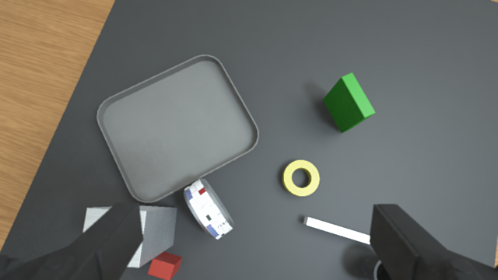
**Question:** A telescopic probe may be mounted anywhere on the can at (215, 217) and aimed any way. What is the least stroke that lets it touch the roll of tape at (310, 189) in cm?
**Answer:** 9.6 cm.

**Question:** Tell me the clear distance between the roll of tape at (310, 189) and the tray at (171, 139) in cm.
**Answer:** 6.0 cm.

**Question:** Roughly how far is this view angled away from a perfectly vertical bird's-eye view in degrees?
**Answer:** 12 deg.

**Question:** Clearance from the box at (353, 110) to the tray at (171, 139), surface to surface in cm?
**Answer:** 12.7 cm.

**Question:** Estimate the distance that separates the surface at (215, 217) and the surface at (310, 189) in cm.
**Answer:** 15.8 cm.

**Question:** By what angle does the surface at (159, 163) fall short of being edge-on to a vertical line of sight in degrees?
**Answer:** 90 deg.

